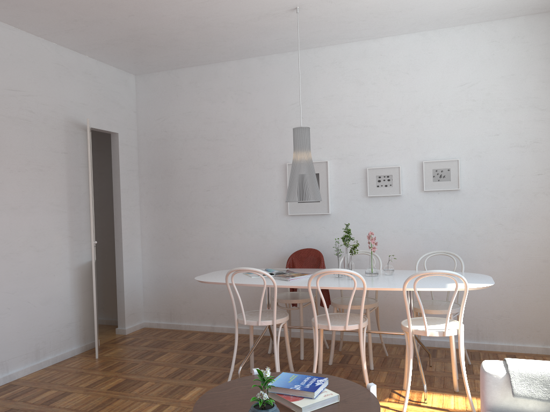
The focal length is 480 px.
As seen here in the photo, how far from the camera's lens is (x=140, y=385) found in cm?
364

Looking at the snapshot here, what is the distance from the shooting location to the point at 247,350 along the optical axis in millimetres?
4465

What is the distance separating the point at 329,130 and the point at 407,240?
4.27 ft

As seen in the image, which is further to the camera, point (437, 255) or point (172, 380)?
point (437, 255)

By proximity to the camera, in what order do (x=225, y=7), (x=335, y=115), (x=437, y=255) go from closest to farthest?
(x=225, y=7) < (x=437, y=255) < (x=335, y=115)

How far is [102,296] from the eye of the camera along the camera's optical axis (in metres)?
5.72

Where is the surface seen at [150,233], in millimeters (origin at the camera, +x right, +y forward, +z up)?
(-1425, 5458, -215)

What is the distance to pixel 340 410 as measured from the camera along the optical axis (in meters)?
1.52

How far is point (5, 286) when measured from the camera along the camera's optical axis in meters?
3.83

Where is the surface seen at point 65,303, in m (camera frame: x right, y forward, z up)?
(-1.94, 4.41, -0.83)

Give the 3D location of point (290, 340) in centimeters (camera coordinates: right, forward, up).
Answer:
(15, 468, -125)

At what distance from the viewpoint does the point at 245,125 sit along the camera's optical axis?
5013 mm

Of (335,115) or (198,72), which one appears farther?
(198,72)

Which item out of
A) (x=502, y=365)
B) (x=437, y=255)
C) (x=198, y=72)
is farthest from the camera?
(x=198, y=72)

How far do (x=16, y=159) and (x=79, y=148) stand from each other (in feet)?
2.44

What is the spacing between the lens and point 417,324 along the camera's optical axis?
320cm

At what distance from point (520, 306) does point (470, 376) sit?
947mm

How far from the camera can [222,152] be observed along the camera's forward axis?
16.8 feet

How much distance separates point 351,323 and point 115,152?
3290 millimetres

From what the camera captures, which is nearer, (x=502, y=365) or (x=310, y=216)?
(x=502, y=365)

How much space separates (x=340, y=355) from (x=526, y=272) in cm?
177

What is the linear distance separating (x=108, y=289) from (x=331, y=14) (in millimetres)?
3949

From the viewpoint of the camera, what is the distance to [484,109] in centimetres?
421
